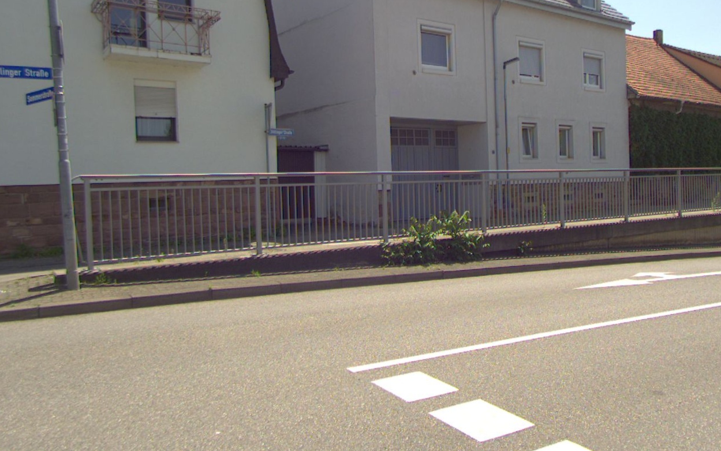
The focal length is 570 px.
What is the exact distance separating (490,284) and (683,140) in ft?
76.7

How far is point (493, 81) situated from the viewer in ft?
65.4

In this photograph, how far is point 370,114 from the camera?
17165mm

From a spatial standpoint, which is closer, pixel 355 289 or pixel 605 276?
pixel 355 289

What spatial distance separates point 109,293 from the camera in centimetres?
733

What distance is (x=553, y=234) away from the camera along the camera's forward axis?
12.9 m

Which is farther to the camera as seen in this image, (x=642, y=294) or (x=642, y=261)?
(x=642, y=261)

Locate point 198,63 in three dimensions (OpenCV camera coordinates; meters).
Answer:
(-4.00, -3.85, 14.02)

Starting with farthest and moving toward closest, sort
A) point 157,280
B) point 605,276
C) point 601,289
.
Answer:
point 605,276, point 601,289, point 157,280

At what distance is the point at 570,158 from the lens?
22506mm

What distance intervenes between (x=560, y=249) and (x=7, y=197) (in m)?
12.0

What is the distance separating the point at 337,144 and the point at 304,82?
9.45 feet

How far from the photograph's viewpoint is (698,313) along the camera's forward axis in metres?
7.05

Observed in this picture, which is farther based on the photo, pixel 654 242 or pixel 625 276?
pixel 654 242

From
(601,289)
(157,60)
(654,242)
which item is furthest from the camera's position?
(654,242)

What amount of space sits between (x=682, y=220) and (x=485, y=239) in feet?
24.8

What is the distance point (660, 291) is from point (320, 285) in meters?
5.18

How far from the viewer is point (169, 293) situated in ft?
24.8

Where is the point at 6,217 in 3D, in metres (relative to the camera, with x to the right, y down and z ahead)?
(-7.35, -0.18, 12.10)

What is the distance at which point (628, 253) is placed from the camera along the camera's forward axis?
1278cm

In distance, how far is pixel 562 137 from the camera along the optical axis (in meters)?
22.7

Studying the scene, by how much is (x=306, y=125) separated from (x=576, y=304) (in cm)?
1405

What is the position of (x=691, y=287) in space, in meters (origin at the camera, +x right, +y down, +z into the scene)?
(5.27, 0.94, 8.90)
